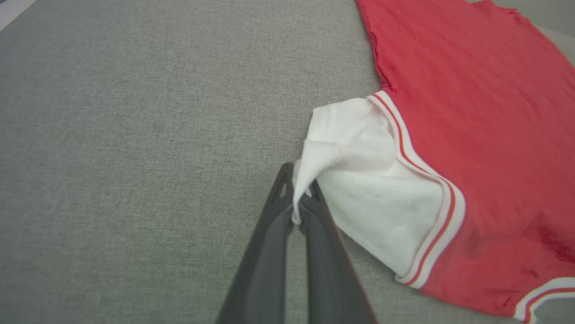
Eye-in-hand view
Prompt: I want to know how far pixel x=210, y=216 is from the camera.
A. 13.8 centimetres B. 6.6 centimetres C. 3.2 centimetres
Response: A

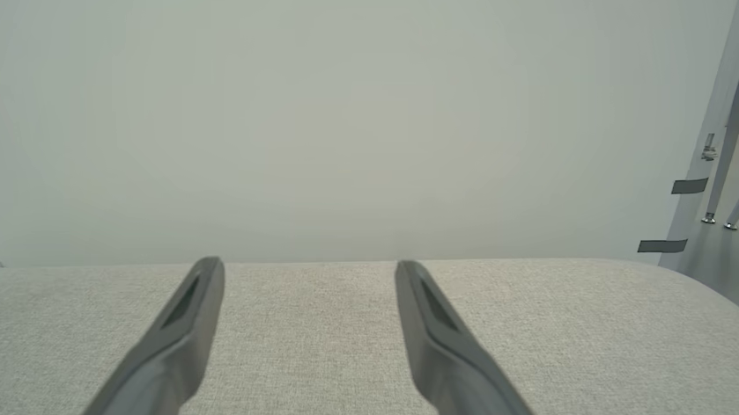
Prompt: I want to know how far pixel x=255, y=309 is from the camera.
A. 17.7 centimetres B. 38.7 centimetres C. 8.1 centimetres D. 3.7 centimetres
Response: B

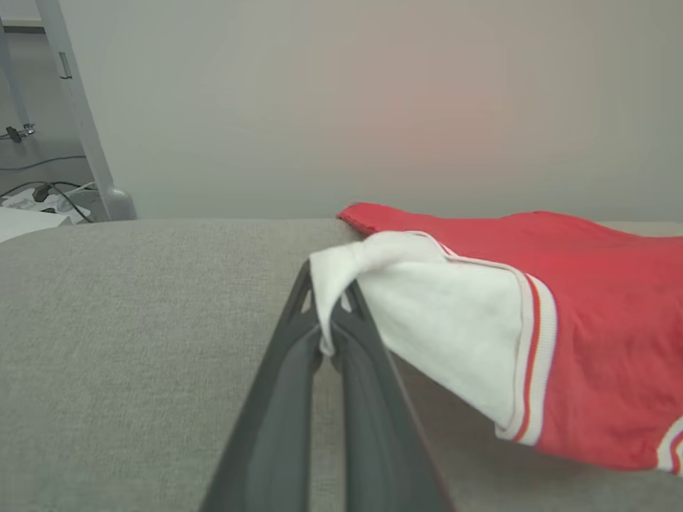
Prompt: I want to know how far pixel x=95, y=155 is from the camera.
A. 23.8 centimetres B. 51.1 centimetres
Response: B

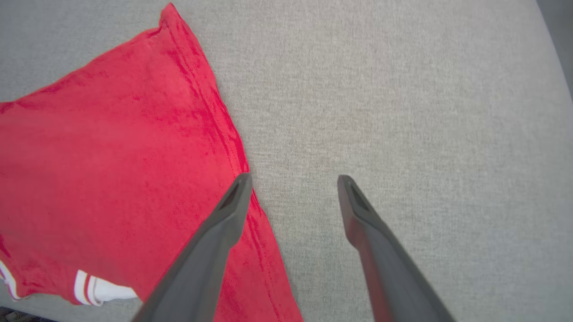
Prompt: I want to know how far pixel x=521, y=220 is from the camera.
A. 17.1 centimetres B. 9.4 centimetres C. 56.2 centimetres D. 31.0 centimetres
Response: A

